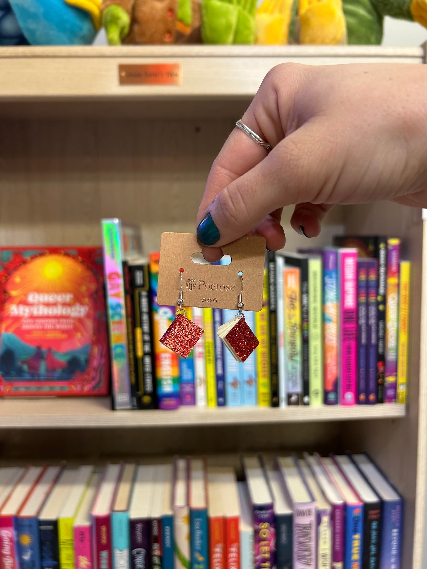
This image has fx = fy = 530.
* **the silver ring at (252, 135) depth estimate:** 26.6 centimetres
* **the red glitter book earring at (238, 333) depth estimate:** 27.7 centimetres
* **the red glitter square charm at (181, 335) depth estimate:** 27.3 centimetres
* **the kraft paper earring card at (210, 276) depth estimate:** 26.7 centimetres
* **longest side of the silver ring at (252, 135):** 2.2 centimetres
